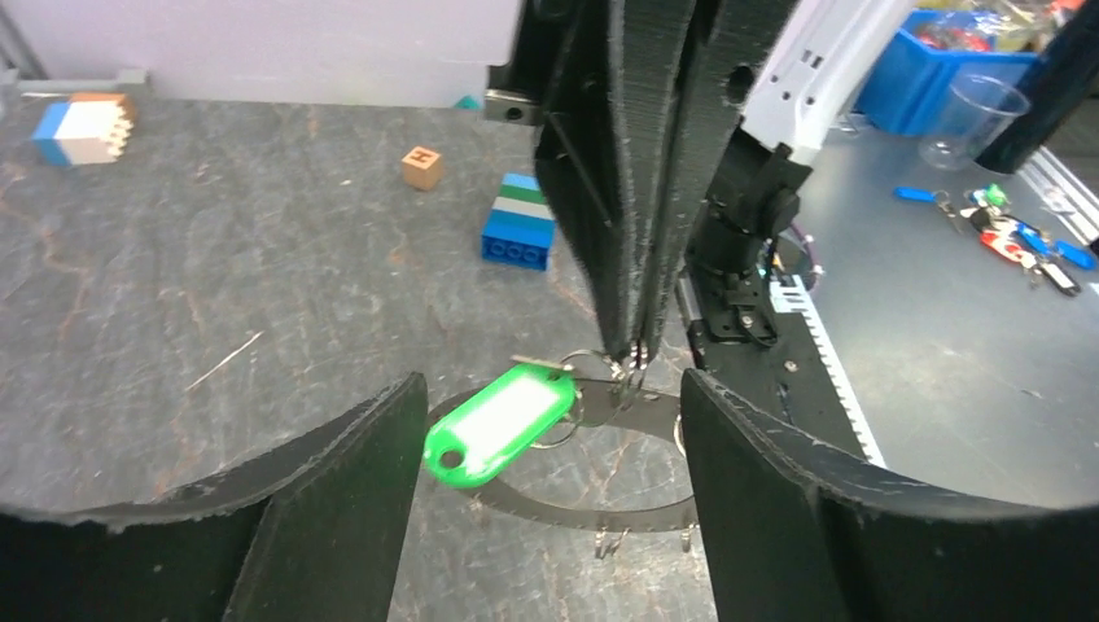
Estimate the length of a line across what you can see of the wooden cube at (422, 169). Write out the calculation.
Physical size ≈ 4.4 cm
Edge pixels: (422, 148), (422, 189)
Size in pixels = 189 - 148 = 41 px
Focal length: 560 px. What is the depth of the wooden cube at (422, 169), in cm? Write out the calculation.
Distance = focal length · physical size / size in pixels = 560 · 4.4 / 41 = 60.1 cm
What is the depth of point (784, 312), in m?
0.532
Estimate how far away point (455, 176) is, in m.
0.613
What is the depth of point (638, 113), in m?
0.138
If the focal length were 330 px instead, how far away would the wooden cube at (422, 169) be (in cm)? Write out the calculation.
Distance = focal length · physical size / size in pixels = 330 · 4.4 / 41 = 35.4 cm
